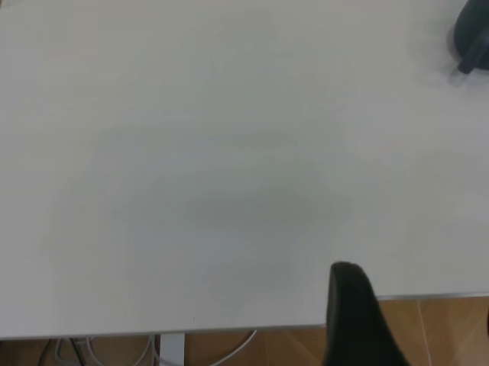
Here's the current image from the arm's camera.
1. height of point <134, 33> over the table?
0.0 centimetres
